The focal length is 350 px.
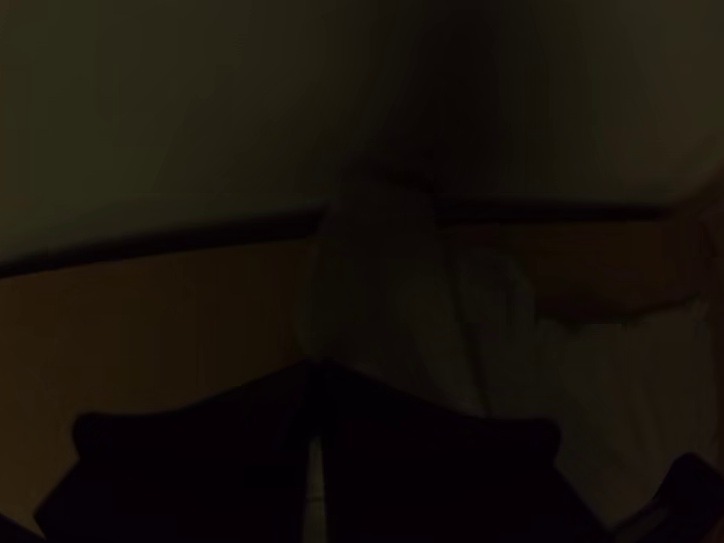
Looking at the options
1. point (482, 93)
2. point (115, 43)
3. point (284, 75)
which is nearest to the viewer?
point (115, 43)

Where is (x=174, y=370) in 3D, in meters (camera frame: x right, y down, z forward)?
(-0.107, 0.058, 0.174)

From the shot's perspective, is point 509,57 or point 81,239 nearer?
point 509,57

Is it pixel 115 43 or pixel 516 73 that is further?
pixel 516 73

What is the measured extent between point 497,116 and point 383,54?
0.09 m

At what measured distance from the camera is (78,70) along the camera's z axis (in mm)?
91

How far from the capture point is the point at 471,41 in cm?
14.0

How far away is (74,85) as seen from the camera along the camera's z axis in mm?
96

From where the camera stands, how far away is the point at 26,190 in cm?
12.8

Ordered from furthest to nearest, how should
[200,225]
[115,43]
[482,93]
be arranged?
[200,225] > [482,93] > [115,43]

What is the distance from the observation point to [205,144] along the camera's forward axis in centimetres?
15.9

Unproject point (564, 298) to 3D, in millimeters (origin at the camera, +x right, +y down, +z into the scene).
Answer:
(174, 22, 261)

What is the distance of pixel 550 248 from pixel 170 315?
0.30m

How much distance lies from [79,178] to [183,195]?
2.62 inches

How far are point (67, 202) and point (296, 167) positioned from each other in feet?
0.48

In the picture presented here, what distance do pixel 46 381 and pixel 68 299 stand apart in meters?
0.06

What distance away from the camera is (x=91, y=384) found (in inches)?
6.13

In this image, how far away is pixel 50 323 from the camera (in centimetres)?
16.2

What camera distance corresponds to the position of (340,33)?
0.404ft

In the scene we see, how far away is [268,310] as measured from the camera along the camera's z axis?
0.20 m

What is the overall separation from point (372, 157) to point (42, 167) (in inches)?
7.69

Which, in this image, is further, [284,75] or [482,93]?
[482,93]

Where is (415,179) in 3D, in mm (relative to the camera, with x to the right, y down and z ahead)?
(35, -57, 212)
